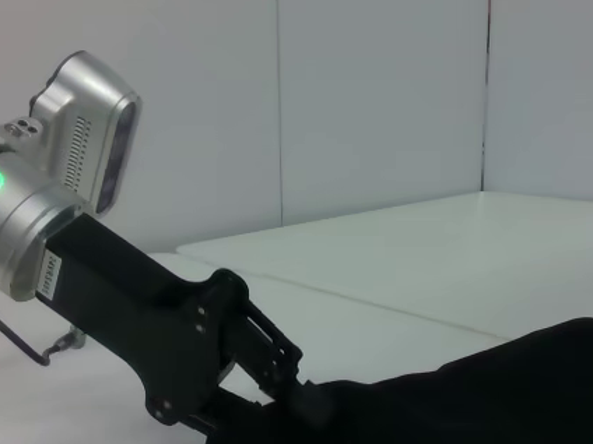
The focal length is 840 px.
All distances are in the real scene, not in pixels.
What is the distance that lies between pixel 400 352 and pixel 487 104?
820 mm

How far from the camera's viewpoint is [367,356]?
0.585 m

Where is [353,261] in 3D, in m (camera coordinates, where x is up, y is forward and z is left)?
(-0.042, 0.887, -0.060)

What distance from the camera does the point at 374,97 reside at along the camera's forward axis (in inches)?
46.06

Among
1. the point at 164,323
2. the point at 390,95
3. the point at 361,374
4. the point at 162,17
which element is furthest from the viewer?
the point at 390,95

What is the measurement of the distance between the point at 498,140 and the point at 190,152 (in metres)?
0.552

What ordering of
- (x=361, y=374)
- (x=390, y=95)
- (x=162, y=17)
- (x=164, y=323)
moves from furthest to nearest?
1. (x=390, y=95)
2. (x=162, y=17)
3. (x=361, y=374)
4. (x=164, y=323)

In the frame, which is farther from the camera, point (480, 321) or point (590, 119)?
point (590, 119)

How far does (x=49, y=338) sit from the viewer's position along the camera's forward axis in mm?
652

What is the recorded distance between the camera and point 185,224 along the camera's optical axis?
1.005 meters

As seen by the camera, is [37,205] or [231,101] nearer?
[37,205]

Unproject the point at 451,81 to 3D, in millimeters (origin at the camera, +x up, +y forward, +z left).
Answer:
(210, 1268, -231)

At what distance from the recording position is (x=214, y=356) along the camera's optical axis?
377 mm

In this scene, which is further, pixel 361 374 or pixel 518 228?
pixel 518 228

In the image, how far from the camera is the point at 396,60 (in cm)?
118.5

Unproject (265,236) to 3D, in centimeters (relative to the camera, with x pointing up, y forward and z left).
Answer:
(-1.8, 103.1, 3.8)

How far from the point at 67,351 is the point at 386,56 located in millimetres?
700

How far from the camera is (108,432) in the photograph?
0.478m

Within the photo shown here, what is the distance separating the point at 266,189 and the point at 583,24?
51.2cm

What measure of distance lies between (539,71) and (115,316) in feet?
3.306

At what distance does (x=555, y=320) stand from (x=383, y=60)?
59.5 centimetres

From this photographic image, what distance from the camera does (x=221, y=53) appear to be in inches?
39.15

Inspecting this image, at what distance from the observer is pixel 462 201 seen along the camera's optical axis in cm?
127.6
